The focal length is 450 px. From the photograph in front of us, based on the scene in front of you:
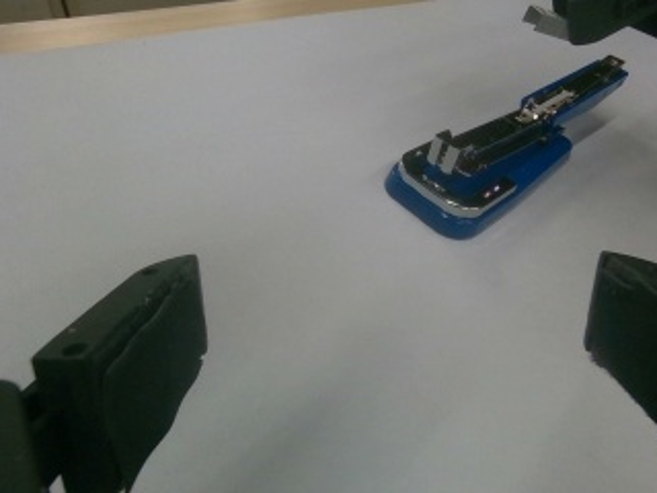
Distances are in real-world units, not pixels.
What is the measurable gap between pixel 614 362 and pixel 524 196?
0.609ft

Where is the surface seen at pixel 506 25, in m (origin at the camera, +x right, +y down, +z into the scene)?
(0.181, -0.226, 0.444)

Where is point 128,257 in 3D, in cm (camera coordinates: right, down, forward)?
(-8.4, 0.5, 19.0)

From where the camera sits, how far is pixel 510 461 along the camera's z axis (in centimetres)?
15.0

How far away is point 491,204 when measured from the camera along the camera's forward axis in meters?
0.221

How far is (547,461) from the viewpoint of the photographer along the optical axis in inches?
5.94

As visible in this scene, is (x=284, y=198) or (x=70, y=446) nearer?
(x=70, y=446)

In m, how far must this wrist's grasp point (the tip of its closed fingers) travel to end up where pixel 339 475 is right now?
0.072

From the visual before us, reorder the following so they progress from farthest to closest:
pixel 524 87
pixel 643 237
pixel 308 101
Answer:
1. pixel 524 87
2. pixel 308 101
3. pixel 643 237

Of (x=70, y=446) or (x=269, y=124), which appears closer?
(x=70, y=446)

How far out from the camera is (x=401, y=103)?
1.008 feet

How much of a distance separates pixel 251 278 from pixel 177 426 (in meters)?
0.065

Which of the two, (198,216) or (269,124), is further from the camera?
(269,124)

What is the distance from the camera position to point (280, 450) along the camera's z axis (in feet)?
0.475

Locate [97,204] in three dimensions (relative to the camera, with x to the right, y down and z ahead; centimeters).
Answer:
(-10.6, -1.9, 20.9)

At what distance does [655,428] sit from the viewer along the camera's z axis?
0.163 m

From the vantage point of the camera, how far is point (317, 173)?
0.243 m

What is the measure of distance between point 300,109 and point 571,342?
203 millimetres

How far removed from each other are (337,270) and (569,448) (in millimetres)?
112

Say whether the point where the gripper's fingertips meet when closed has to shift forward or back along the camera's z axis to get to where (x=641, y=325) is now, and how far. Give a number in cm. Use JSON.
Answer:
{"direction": "back", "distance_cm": 3.9}

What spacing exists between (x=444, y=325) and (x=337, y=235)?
0.214ft

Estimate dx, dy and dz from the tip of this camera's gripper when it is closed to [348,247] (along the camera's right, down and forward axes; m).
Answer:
(-0.006, -0.007, 0.096)

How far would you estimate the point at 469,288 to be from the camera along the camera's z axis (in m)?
0.200

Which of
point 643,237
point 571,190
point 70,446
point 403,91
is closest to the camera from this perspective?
point 70,446

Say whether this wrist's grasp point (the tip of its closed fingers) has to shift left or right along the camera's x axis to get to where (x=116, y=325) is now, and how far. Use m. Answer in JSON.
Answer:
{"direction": "left", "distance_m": 0.047}

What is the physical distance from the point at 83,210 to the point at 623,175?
31.5 centimetres

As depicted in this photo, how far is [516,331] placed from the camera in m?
0.187
